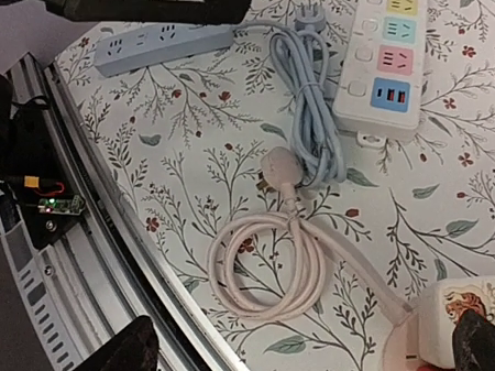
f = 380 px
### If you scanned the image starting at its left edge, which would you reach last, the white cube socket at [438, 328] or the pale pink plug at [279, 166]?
The white cube socket.

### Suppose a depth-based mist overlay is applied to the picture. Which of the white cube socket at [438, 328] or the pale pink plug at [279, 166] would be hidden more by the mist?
The pale pink plug.

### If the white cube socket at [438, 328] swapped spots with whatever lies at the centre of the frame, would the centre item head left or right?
Right.

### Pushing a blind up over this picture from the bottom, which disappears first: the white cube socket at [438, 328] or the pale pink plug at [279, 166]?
The white cube socket.

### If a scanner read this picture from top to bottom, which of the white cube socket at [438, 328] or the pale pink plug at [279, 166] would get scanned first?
The pale pink plug.

